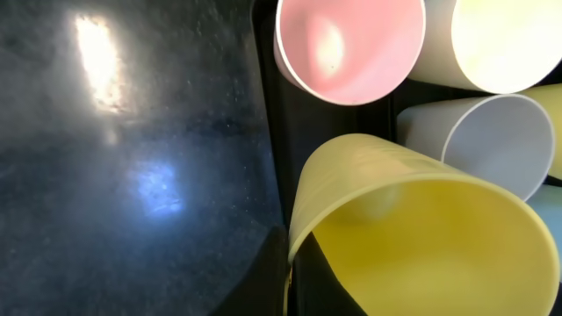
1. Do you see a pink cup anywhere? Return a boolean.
True
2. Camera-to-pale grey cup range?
7.9 inches
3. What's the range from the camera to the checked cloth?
I can't answer that: there isn't a checked cloth in the photo.
